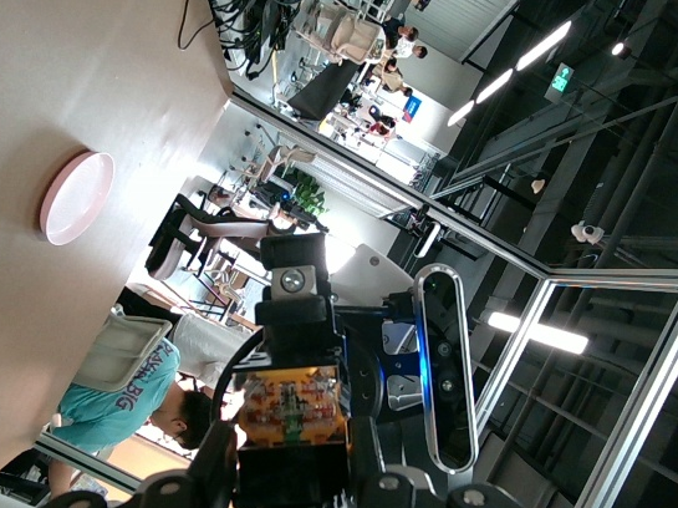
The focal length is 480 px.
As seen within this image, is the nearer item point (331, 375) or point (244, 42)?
point (331, 375)

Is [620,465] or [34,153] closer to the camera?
[34,153]

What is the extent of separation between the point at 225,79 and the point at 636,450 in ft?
4.317

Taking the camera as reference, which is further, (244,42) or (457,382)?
(244,42)

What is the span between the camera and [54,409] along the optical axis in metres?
1.423

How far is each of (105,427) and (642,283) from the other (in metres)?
1.639

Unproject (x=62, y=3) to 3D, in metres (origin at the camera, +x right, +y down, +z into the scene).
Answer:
(-0.341, -0.310, 0.585)

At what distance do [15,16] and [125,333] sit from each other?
1.284 metres

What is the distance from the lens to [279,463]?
15.3 centimetres

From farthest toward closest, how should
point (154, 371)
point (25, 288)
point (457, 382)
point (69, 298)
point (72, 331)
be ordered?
point (154, 371)
point (72, 331)
point (69, 298)
point (25, 288)
point (457, 382)

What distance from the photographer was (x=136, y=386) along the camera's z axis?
1.615 m

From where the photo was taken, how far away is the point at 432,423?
0.242 metres

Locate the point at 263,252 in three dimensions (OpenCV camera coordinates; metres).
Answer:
(-0.032, -0.001, 0.204)

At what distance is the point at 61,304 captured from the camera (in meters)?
1.070

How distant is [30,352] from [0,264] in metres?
0.386

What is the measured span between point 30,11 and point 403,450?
0.615 metres

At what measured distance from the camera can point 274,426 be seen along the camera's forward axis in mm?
159

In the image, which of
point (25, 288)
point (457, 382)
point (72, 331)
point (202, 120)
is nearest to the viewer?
point (457, 382)

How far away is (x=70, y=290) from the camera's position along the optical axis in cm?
108.0

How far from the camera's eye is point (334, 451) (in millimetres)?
154

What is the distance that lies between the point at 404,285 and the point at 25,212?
2.276 ft

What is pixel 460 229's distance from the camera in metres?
1.347

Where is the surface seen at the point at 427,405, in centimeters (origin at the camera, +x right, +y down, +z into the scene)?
(4.8, 8.2, 26.0)
